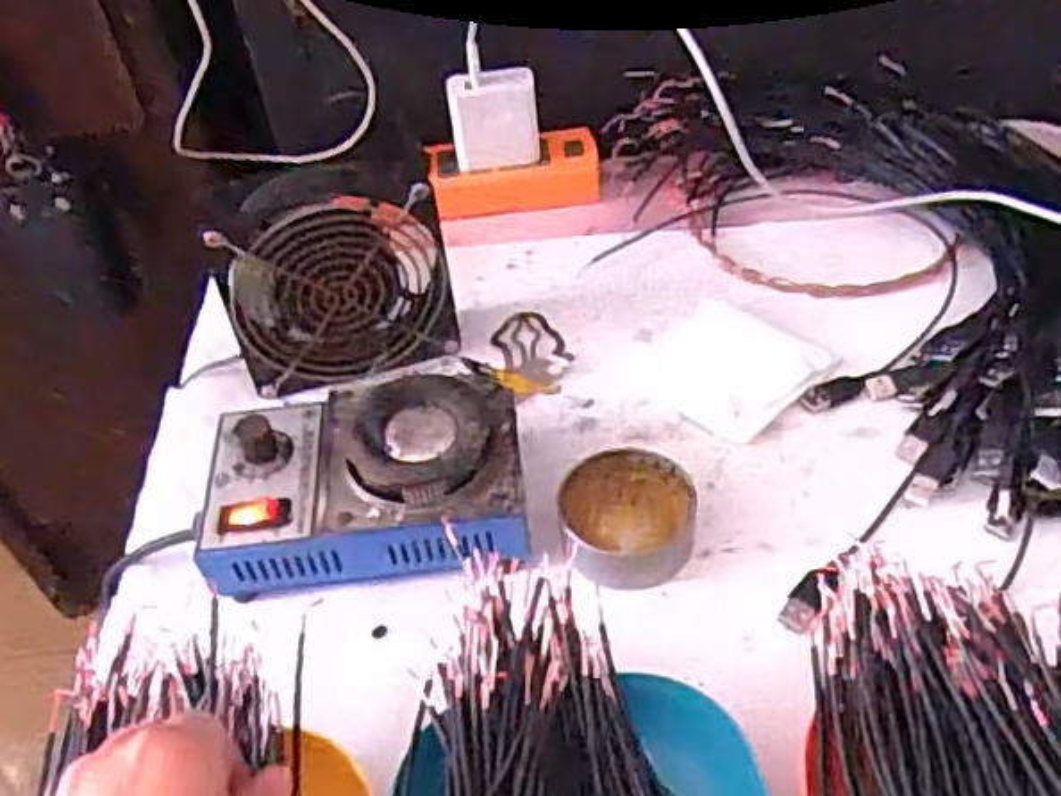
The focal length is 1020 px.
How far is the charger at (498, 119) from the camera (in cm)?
66.6
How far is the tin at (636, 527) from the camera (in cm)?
48.8
